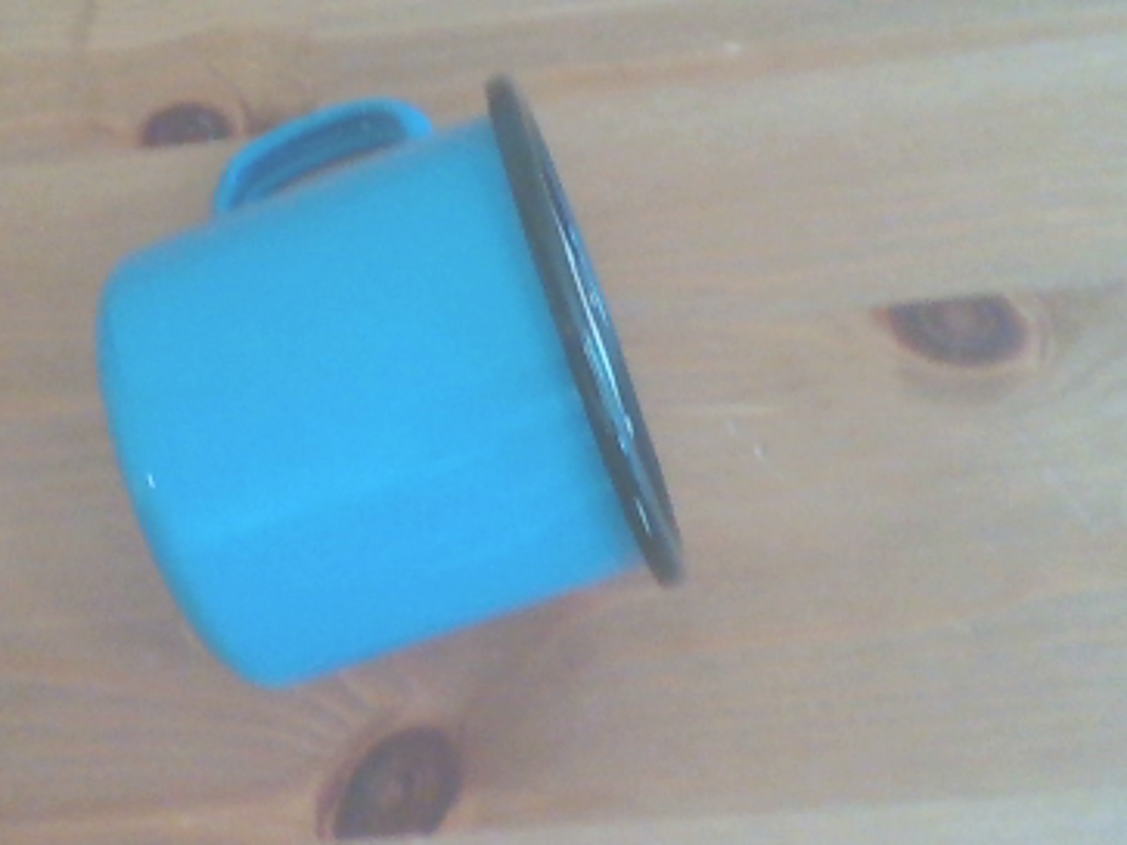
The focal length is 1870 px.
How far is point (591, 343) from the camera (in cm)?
28.0
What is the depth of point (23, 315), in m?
0.385
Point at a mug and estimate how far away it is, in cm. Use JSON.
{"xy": [364, 399], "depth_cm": 29.1}
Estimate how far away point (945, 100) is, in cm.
36.6
